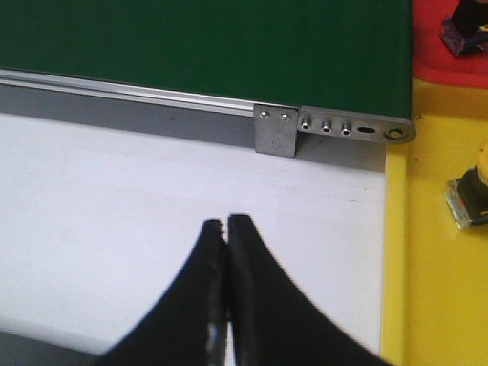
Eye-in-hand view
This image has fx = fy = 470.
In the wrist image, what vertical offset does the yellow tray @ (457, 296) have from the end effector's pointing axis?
151 millimetres down
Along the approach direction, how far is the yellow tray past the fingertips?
165 millimetres
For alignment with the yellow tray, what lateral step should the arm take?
156 millimetres right
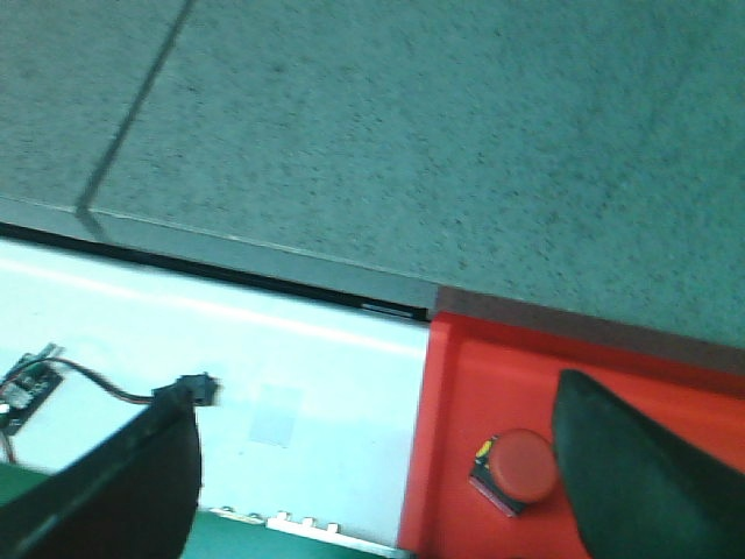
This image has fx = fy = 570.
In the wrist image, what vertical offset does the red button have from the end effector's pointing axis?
142 millimetres down
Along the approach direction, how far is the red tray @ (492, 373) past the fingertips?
265 millimetres
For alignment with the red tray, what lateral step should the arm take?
85 millimetres right
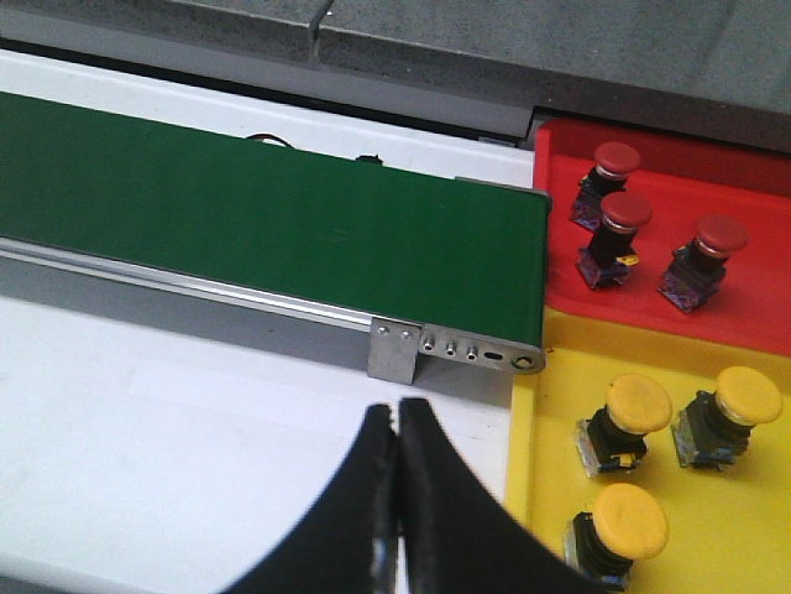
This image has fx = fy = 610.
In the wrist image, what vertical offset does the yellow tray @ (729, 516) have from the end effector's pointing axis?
207 millimetres down
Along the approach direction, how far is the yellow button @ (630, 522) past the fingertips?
150 millimetres
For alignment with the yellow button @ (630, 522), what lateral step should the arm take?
116 millimetres right
